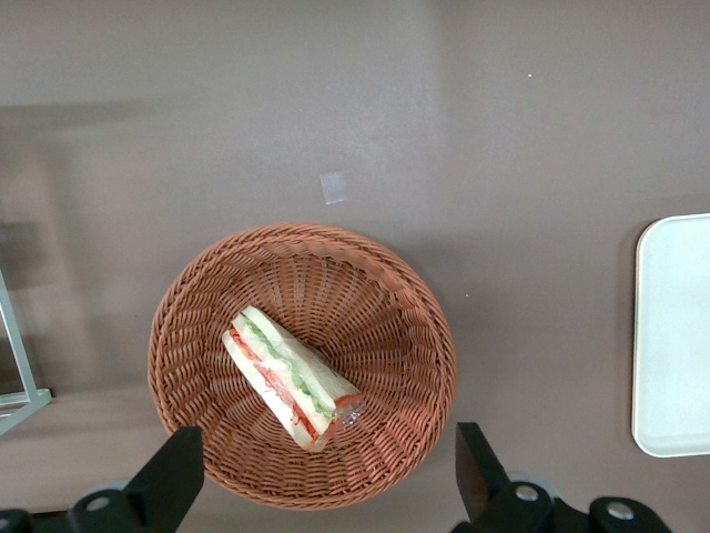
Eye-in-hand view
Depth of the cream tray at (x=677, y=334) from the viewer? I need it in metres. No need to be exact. 0.46 metres
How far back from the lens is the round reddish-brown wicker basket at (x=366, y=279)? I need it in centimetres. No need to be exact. 44 centimetres
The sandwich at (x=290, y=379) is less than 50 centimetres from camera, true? yes
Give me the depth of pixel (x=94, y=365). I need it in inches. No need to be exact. 19 inches
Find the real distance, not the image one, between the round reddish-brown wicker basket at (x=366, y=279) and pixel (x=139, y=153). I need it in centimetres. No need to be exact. 26 centimetres
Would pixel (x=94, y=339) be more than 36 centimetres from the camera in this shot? yes
